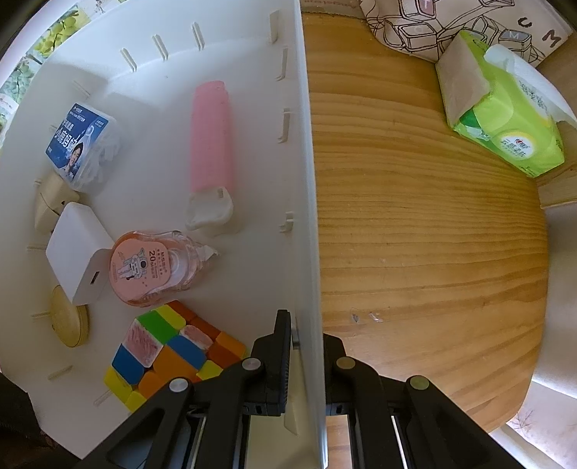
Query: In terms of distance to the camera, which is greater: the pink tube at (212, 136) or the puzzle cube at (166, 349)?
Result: the pink tube
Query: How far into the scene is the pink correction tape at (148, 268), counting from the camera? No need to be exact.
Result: 13 centimetres
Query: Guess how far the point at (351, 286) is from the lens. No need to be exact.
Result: 15 centimetres
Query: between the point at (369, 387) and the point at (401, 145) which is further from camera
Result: the point at (401, 145)
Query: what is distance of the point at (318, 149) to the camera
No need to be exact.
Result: 16 centimetres
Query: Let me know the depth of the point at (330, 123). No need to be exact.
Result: 17 centimetres
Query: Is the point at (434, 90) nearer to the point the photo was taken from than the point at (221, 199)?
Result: nope
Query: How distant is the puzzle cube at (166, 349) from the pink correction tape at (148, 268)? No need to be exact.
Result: 5 centimetres
